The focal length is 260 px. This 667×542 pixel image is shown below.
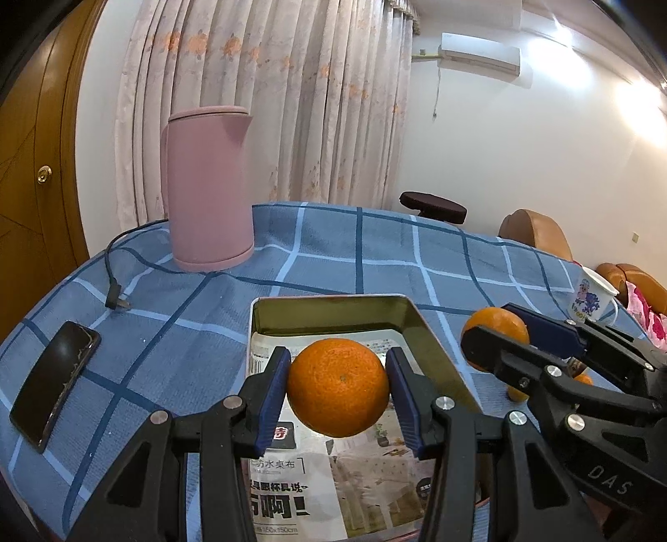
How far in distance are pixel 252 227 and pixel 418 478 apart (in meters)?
0.38

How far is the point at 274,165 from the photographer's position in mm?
1139

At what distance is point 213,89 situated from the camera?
0.69 metres

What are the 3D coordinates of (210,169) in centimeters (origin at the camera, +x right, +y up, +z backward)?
(-15.8, 14.8, -26.9)

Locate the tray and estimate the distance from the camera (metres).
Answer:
(434,342), 0.196 metres

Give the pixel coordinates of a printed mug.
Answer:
(594,296)

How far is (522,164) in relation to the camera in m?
1.76

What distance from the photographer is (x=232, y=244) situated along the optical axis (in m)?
0.34

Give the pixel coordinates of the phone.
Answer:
(54, 385)

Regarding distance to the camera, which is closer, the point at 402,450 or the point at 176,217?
the point at 402,450

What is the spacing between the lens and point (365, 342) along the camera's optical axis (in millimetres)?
248

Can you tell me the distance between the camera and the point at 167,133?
238 millimetres

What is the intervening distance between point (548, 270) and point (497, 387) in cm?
40.4

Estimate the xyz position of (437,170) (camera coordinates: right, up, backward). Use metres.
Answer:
(1.039, 1.189, -2.274)

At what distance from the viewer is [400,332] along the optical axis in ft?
0.85

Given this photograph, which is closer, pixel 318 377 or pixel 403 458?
pixel 318 377

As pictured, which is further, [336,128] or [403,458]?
[336,128]

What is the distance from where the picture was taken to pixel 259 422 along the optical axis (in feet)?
0.23

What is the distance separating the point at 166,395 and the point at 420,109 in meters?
2.85

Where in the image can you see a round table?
[325,250]

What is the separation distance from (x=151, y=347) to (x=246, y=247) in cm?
21.0
